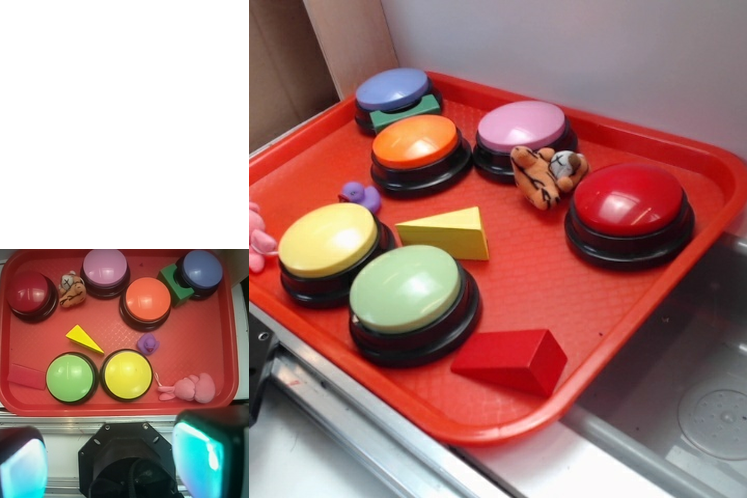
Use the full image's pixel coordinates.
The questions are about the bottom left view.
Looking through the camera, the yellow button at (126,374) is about 0.255 metres away.
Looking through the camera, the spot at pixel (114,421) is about 0.277 metres away.
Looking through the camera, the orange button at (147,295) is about 0.267 metres away.
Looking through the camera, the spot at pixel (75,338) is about 0.257 metres away.
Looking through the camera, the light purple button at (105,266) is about 0.265 metres away.
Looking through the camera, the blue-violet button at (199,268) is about 0.272 metres away.
